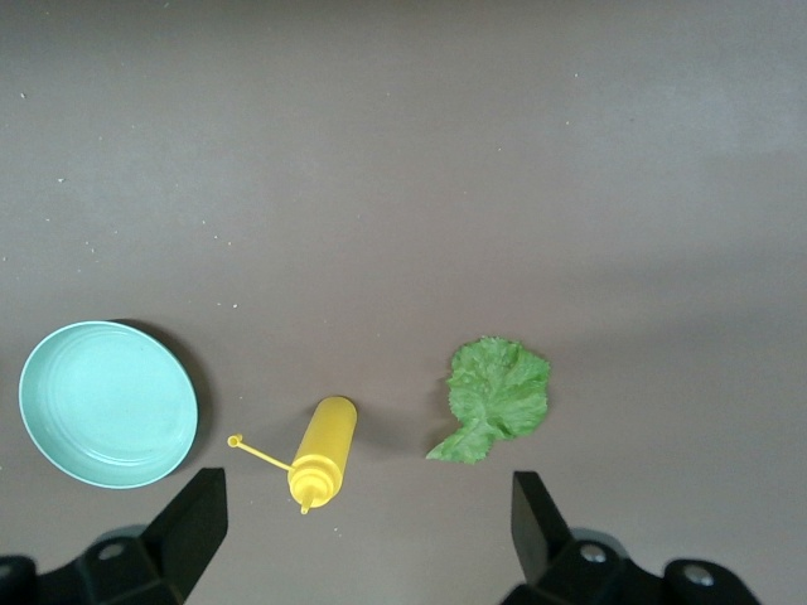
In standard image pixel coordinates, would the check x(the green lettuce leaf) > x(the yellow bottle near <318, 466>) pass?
Yes
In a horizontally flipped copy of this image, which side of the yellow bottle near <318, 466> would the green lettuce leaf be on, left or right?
Left
